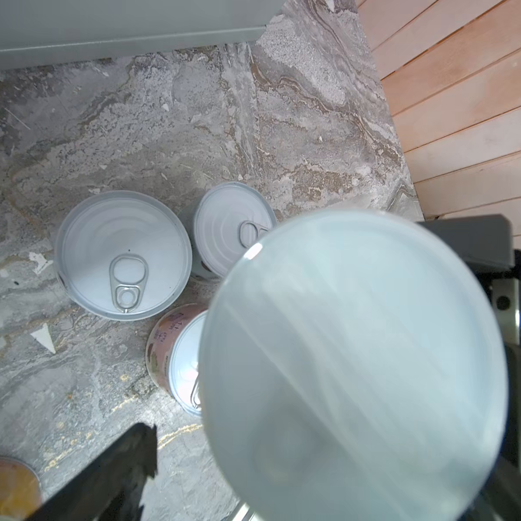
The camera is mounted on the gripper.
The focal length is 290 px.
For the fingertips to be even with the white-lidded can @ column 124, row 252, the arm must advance 4 inches.
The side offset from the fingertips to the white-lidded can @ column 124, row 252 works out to 4 inches to the left.
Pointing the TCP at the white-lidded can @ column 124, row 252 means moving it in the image up.
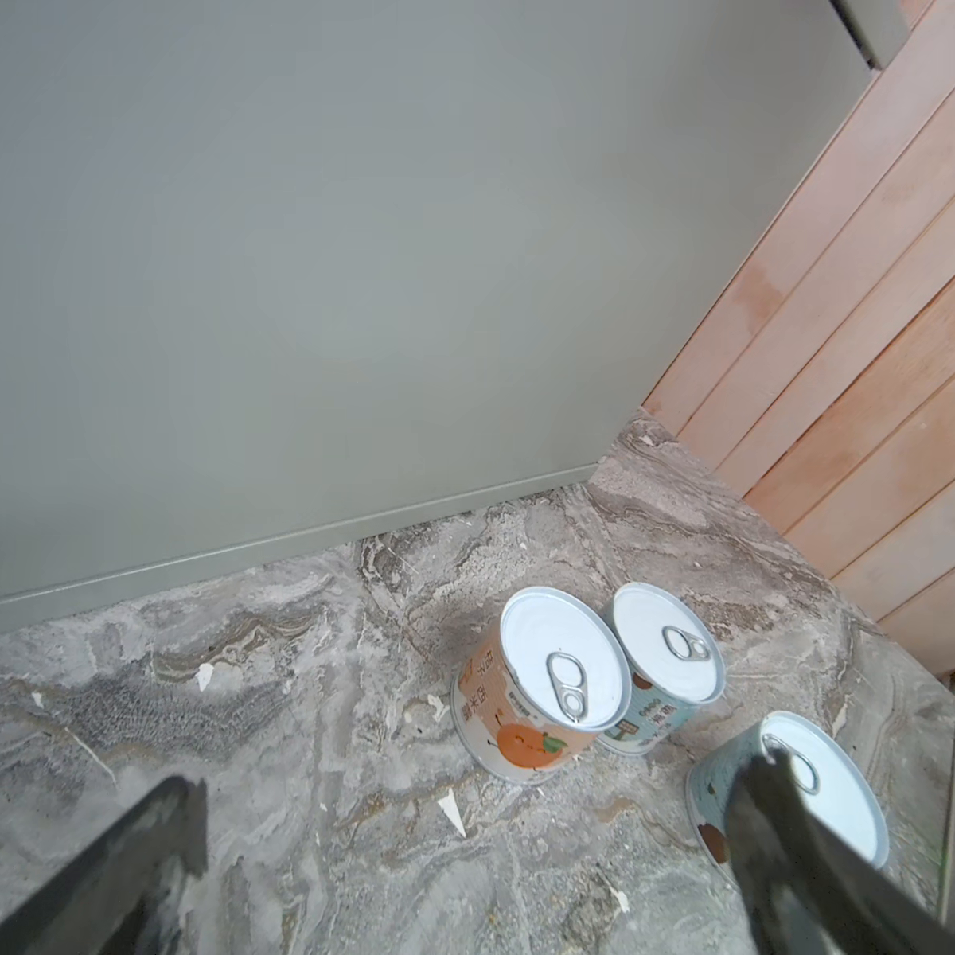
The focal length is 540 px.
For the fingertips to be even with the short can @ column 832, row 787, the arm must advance 5 inches.
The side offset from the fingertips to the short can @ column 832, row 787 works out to 8 inches to the right.
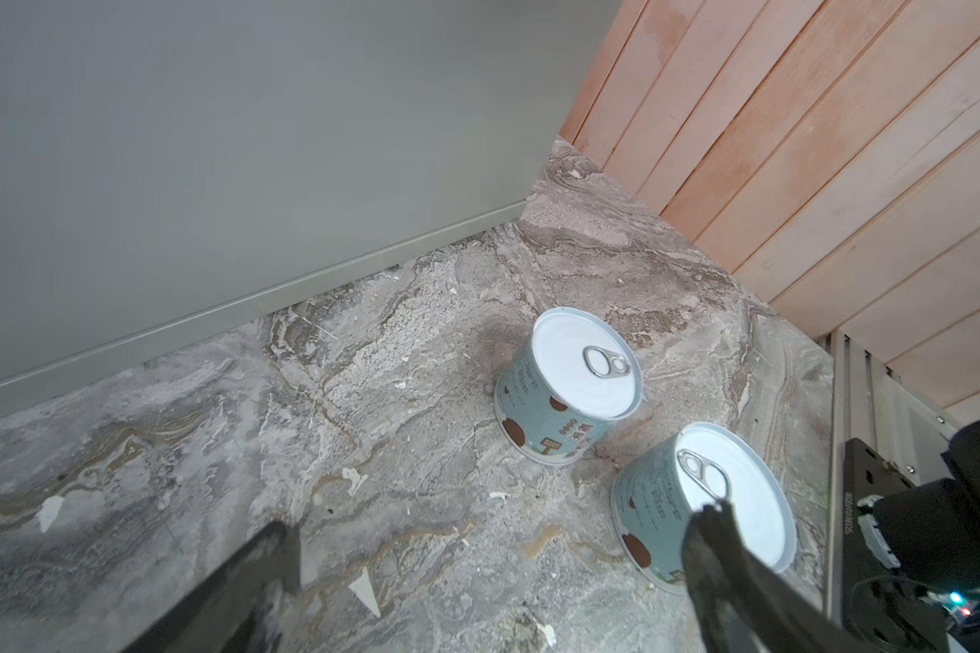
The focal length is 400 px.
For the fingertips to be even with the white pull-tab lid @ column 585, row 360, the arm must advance 5 inches.
